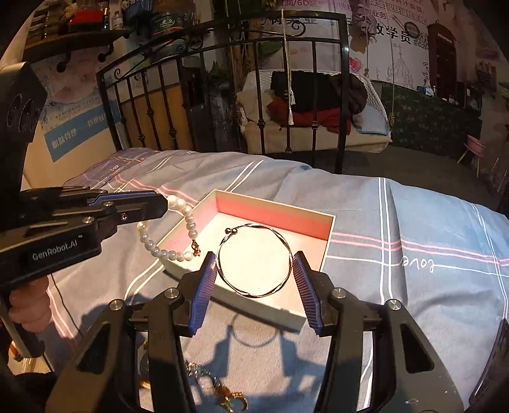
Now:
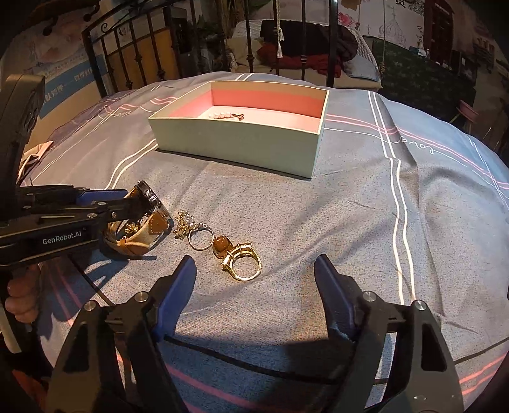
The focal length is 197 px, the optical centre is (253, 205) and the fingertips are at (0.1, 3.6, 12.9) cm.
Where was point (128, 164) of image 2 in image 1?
[139, 286]
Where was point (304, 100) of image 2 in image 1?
[310, 222]
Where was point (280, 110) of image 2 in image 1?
[285, 228]
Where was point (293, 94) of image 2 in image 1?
[299, 216]
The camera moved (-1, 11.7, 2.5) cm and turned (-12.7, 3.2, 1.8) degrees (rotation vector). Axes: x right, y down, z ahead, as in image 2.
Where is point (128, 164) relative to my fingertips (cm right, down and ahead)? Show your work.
Same point in image 1: (139, 286)
Lens distortion: too large to triangulate
Depth by eye ≈ 20.6 cm
Right of the camera ≈ -15.7 cm
Down from the camera ≈ -5.2 cm
From the fingertips = (right, down, depth) - fingertips = (-15.7, -5.2, 20.6) - (0.1, 3.6, 12.9) = (-15.8, -8.8, 7.7) cm
Is that point where the fingertips would close? no
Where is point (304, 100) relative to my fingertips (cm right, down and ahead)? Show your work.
Same point in image 1: (310, 222)
Lens distortion: too large to triangulate
Depth by eye ≈ 25.2 cm
Right of the camera ≈ 7.5 cm
Down from the camera ≈ -15.5 cm
From the fingertips = (right, down, depth) - fingertips = (7.5, -15.5, 25.2) - (0.1, 3.6, 12.9) = (7.4, -19.1, 12.3) cm
Is that point where the fingertips would close? no
